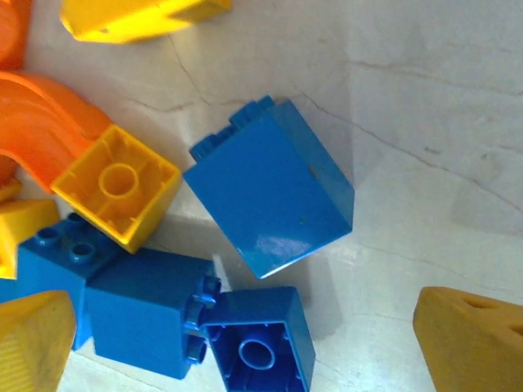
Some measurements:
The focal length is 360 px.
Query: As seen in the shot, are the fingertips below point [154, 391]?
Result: No.
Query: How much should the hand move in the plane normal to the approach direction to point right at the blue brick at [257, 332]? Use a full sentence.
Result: 5 mm to the right and 32 mm down should do it.
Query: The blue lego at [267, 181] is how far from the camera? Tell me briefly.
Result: Estimated at 96 mm.
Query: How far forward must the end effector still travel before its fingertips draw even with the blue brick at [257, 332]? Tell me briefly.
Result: 20 mm ahead.
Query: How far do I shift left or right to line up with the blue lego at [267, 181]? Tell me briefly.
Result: 6 mm to the right, approximately.
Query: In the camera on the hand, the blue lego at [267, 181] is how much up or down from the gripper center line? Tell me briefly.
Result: Just 28 mm up.
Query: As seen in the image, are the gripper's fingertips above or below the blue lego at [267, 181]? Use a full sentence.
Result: The gripper's fingertips appear below the blue lego at [267, 181] in the image.
